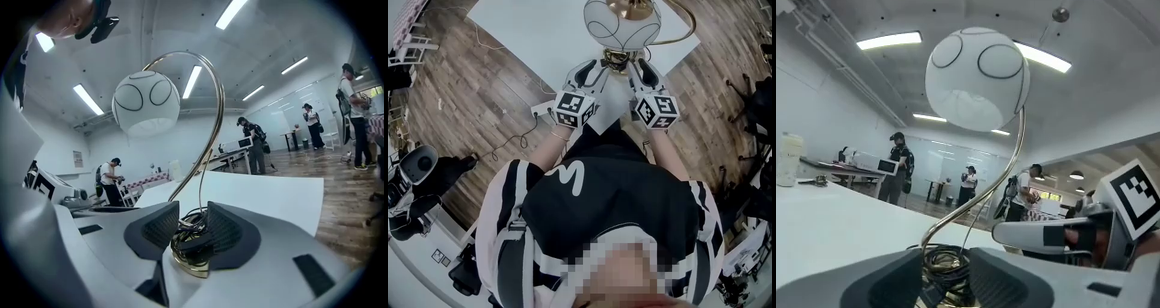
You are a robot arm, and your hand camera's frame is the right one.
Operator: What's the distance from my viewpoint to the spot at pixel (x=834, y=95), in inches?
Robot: about 92.1 in
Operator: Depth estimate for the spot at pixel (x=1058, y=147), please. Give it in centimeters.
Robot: about 361.4 cm
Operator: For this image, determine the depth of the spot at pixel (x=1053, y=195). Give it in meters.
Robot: about 6.960 m
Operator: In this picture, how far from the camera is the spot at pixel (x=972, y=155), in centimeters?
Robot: about 540.5 cm
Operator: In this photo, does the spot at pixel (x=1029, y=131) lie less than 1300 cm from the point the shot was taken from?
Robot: yes
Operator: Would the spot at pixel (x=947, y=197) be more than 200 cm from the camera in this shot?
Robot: yes
